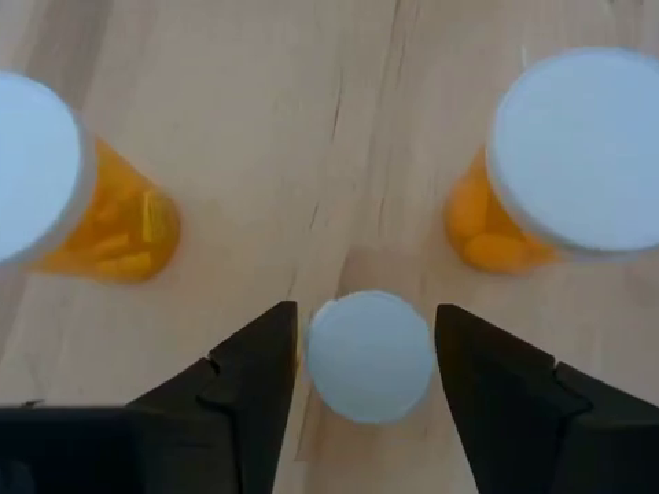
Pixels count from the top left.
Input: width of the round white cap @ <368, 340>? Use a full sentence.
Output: The real-world width of the round white cap @ <368, 340> is close to 2.5 cm.
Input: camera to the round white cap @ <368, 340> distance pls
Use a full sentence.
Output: The round white cap @ <368, 340> sits 8.8 cm from the camera.
